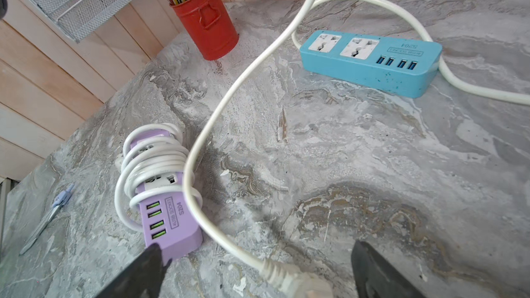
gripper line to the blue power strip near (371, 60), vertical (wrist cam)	2 inches up
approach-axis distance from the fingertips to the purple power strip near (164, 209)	4 inches
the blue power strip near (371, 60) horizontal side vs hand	Right
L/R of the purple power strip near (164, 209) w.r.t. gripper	Left
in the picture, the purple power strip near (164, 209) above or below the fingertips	Above
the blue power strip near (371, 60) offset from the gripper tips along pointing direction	8 inches
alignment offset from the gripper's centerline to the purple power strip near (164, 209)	4 inches left / 3 inches down
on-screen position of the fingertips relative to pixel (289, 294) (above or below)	Above
